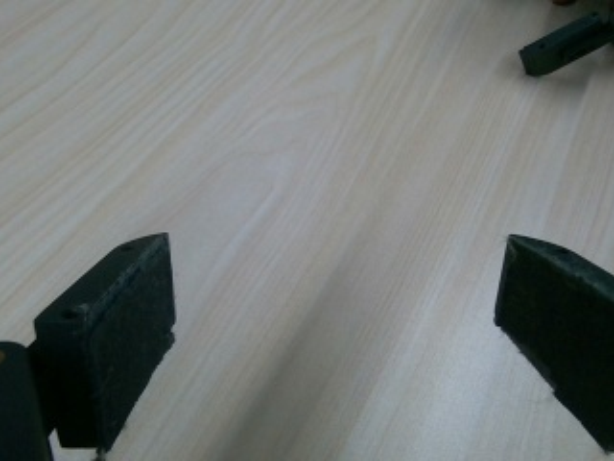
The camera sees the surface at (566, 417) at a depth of 17 cm.
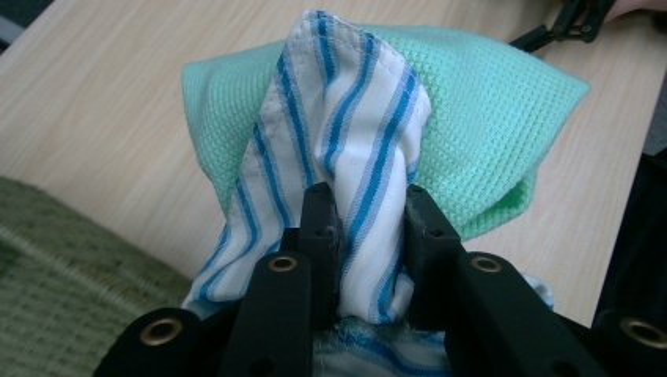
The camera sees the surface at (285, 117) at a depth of 10 cm.
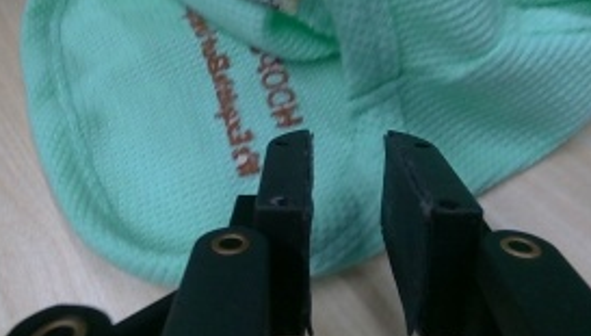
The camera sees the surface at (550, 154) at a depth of 14 cm.
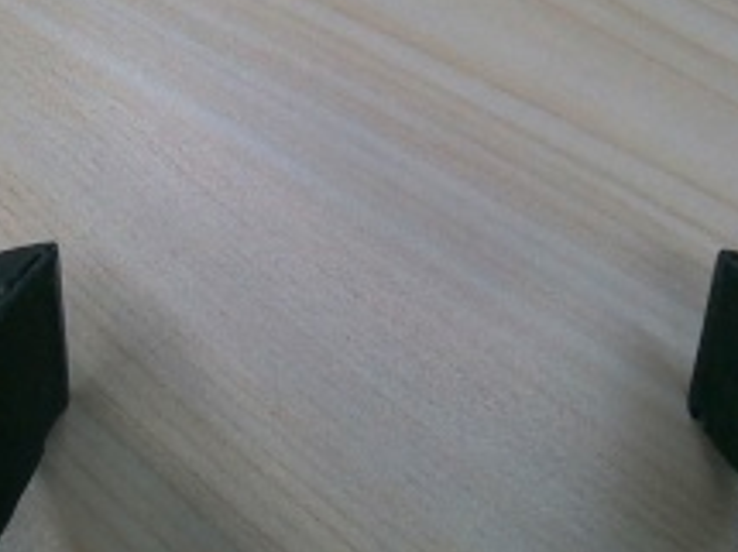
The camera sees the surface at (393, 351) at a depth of 11 cm.
